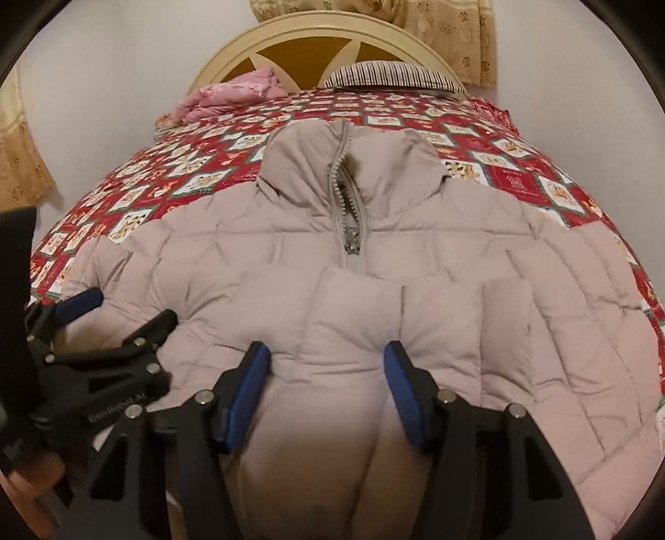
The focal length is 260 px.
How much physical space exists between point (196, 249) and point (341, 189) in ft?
0.39

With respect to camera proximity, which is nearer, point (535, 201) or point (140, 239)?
point (140, 239)

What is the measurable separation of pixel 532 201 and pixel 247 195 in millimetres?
337

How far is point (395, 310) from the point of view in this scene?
116 millimetres

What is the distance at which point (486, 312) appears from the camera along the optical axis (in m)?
0.11

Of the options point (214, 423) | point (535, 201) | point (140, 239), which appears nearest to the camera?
point (214, 423)

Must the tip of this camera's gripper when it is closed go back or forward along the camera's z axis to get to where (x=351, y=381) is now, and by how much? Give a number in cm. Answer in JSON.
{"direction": "back", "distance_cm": 2.2}

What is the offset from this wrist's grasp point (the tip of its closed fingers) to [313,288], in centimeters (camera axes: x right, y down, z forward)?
(-0.7, -3.5, 0.0)

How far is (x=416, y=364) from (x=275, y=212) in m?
0.15

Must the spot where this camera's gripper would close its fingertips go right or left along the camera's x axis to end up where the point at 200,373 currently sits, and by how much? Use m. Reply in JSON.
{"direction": "left", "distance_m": 0.061}

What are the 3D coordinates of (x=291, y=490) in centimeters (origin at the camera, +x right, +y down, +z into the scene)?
(-1.3, 7.8, 7.3)

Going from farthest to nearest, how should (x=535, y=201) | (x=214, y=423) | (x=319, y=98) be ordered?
(x=319, y=98) > (x=535, y=201) > (x=214, y=423)

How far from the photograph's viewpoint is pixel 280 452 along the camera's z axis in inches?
3.20

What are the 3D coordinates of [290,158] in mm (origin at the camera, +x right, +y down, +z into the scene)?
(-31, -108, 199)

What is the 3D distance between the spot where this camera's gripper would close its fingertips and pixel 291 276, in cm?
4.7

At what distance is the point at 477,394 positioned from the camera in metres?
0.09

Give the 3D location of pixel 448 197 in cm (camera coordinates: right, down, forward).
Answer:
(10.6, -7.6, 19.5)

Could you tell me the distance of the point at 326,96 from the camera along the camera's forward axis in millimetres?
826

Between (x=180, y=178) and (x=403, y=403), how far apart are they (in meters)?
0.43

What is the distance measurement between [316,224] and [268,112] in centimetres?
72.6

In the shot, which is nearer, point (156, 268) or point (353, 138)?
point (156, 268)

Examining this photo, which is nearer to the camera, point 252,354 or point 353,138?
point 252,354

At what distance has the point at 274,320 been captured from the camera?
0.396ft

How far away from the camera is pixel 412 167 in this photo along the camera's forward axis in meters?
0.21

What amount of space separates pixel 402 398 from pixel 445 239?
0.12 m

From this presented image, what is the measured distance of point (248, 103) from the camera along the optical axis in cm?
86.4

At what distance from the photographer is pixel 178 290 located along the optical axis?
142mm
